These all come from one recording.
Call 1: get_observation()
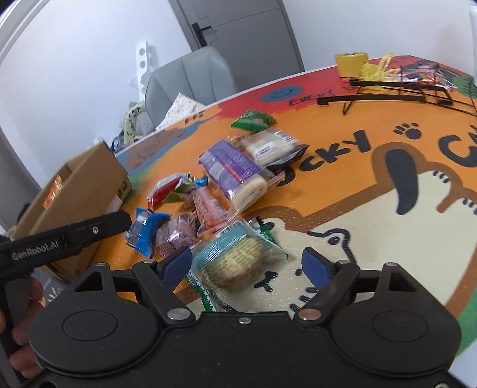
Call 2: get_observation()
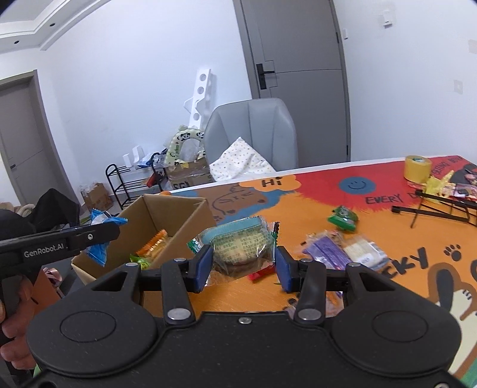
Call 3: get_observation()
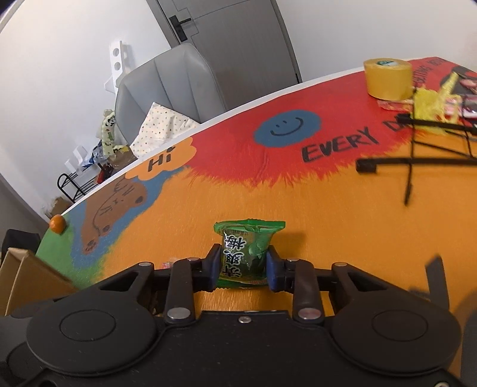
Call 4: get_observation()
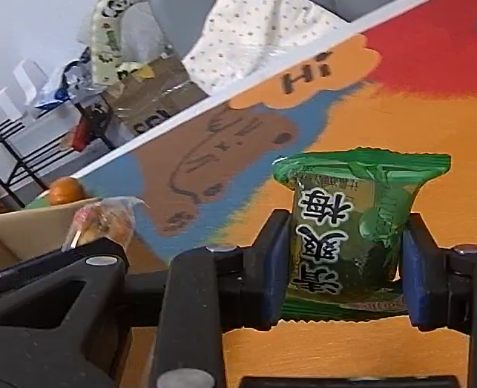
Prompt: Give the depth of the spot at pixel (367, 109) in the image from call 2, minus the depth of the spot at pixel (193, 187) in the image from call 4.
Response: 936mm.

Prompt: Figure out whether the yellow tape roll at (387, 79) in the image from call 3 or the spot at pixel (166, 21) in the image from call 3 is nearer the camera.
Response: The yellow tape roll at (387, 79) in the image from call 3.

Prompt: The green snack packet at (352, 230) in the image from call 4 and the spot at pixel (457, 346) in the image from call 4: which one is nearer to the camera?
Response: The green snack packet at (352, 230) in the image from call 4.

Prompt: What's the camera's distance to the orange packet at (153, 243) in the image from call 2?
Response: 271mm.

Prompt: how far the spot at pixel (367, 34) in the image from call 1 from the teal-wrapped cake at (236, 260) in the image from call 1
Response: 1121mm.

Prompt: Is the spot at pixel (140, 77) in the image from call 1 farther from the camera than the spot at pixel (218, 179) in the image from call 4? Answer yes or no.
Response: Yes.

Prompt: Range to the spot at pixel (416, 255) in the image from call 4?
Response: 107mm.

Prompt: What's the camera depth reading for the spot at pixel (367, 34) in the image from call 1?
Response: 703mm.

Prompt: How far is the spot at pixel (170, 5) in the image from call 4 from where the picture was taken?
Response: 1059mm.

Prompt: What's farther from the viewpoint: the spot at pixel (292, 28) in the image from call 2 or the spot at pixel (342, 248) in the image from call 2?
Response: The spot at pixel (292, 28) in the image from call 2.

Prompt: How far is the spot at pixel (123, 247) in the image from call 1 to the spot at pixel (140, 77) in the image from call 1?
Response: 1815mm.

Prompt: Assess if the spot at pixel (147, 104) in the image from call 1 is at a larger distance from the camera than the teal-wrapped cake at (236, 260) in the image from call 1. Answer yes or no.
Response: Yes.

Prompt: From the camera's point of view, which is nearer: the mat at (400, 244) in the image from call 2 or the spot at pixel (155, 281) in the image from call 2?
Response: The spot at pixel (155, 281) in the image from call 2.

